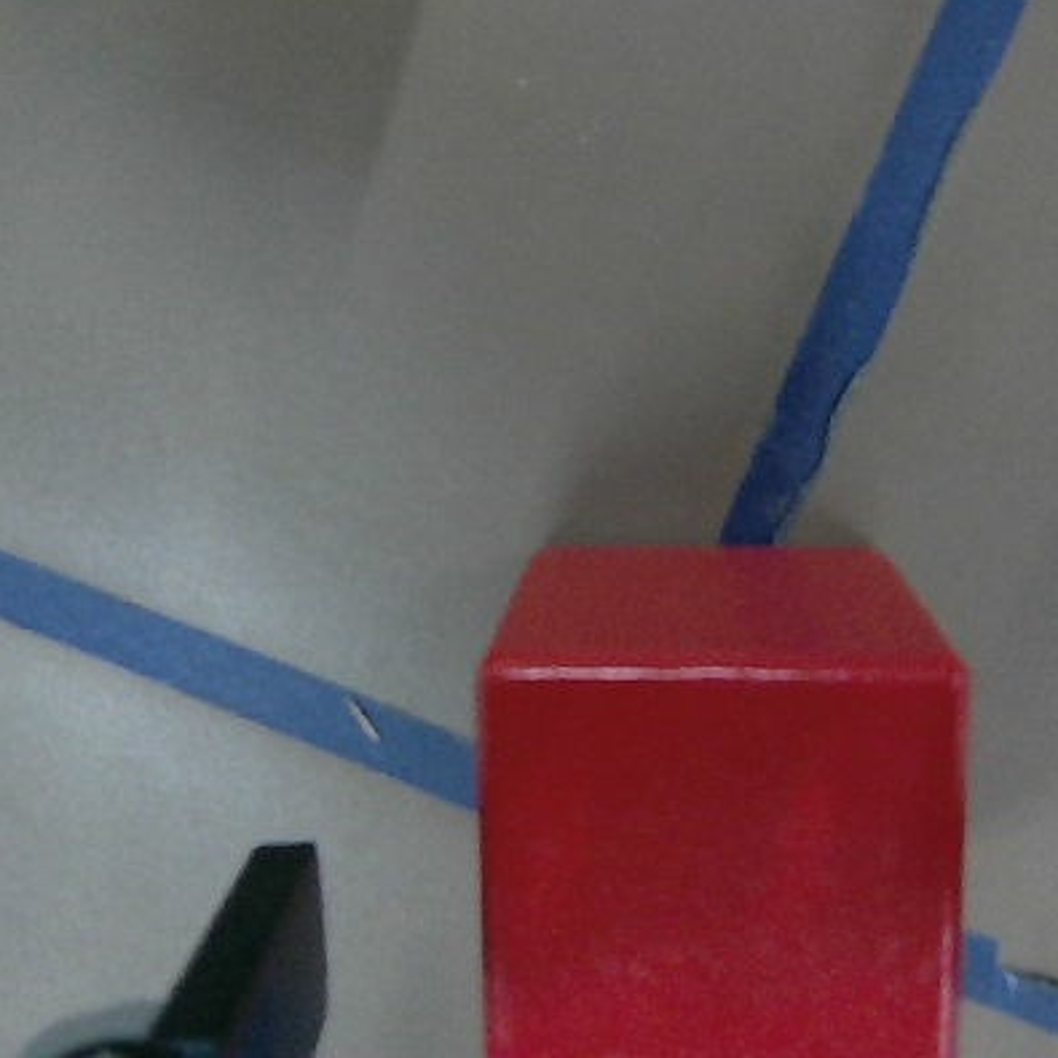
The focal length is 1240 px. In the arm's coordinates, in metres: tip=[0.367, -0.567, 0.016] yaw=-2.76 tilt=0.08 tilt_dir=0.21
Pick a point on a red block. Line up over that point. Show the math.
Red block: at (721, 815)
Spot straight below the gripper: (694, 872)
Gap right in the image: about 0.003 m
Gap up in the image: about 0.023 m
Image right, in the arm's axes = (cos(yaw), sin(yaw)) = (cos(-2.76), sin(-2.76)) = (-0.928, -0.372)
Image up, in the arm's axes = (-sin(yaw), cos(yaw)) = (0.372, -0.928)
Move = gap right * image right + gap up * image up = 0.003 * (-0.928, -0.372) + 0.023 * (0.372, -0.928) = (0.006, -0.022) m
New position = tip + move = (0.367, -0.567) + (0.006, -0.022) = (0.373, -0.589) m
Distance to move = sqrt(0.006^2 + (-0.022)^2) = 0.023 m
Lined up before the move (within 0.02 m)? 0.023 >= 0.02, so no
